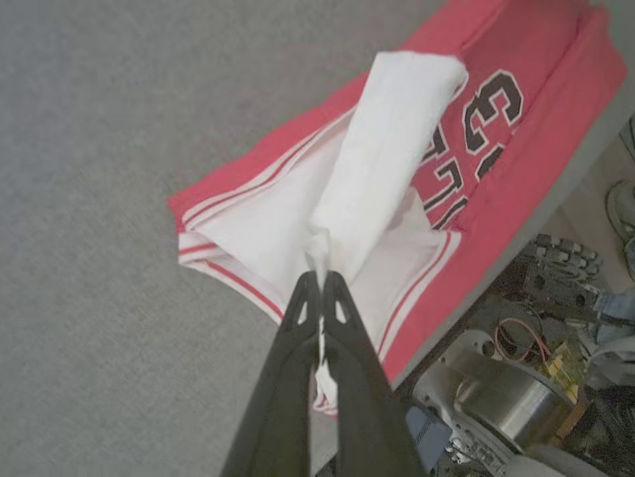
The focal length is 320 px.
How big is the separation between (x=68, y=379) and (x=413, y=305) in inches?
9.04

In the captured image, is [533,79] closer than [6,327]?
No

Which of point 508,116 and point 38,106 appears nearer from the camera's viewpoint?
point 38,106

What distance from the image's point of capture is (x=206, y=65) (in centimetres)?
20.7

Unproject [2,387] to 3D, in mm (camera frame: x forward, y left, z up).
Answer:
(172, 179, -84)

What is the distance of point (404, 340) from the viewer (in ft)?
0.816

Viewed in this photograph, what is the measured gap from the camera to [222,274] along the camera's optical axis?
0.199m

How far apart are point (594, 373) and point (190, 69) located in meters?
0.468

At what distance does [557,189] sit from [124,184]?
358 millimetres

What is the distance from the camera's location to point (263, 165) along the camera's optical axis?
0.674ft

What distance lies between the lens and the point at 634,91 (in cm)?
33.5

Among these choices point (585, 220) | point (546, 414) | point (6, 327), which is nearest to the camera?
point (6, 327)

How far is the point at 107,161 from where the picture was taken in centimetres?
19.1

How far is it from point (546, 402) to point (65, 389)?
502mm

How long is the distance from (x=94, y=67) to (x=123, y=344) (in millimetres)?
166

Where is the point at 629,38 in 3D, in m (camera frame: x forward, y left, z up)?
(0.333, -0.337, 0.217)

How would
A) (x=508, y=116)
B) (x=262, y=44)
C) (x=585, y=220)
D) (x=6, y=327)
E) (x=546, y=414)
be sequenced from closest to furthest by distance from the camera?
1. (x=6, y=327)
2. (x=262, y=44)
3. (x=508, y=116)
4. (x=546, y=414)
5. (x=585, y=220)

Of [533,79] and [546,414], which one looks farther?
[546,414]

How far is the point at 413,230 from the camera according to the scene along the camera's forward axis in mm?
233

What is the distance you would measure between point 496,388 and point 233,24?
0.492 m

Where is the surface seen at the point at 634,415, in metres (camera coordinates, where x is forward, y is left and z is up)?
(0.282, -0.303, -0.169)

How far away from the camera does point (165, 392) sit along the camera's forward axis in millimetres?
195

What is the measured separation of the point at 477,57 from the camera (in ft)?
0.825
